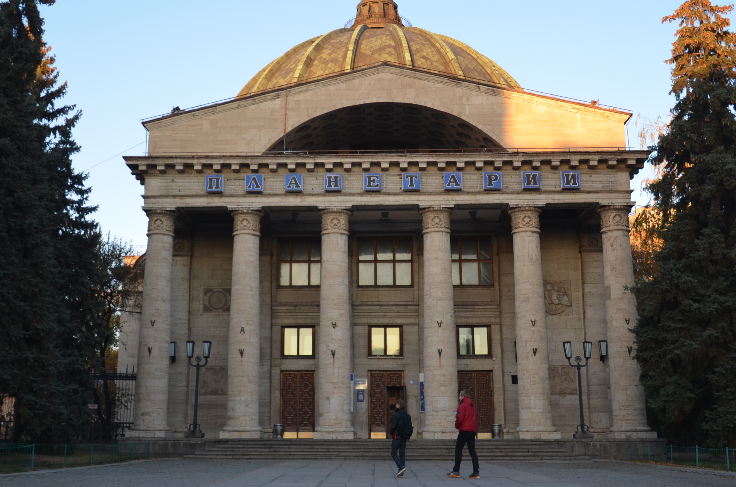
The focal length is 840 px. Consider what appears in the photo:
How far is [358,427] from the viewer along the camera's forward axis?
35820 mm

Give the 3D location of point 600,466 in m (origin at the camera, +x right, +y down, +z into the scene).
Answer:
(6.72, 6.48, 25.06)

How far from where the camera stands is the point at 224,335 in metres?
35.7

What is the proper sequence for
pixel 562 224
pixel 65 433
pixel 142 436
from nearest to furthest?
pixel 65 433 < pixel 142 436 < pixel 562 224

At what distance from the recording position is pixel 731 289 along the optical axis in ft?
89.3

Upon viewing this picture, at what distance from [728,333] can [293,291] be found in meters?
17.9

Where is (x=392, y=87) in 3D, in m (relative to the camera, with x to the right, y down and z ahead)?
(1.06, -6.75, 35.92)

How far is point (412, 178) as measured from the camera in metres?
33.3

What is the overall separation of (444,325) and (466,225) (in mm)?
6708

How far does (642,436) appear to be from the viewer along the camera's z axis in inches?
1225

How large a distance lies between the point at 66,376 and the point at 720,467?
20.5 metres

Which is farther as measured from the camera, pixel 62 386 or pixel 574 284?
pixel 574 284

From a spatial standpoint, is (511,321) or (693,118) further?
(511,321)

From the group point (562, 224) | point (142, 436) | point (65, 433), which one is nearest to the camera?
point (65, 433)

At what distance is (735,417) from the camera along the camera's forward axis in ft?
84.4

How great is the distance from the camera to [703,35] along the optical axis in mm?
29822

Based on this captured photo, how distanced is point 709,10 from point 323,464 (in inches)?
817

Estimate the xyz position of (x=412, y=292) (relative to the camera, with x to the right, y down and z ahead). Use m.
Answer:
(1.96, 2.15, 37.30)

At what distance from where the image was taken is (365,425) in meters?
36.0

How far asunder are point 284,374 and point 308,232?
6.35m

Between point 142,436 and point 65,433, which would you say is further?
point 142,436

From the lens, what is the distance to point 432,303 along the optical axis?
3245cm

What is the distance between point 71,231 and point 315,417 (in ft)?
41.4
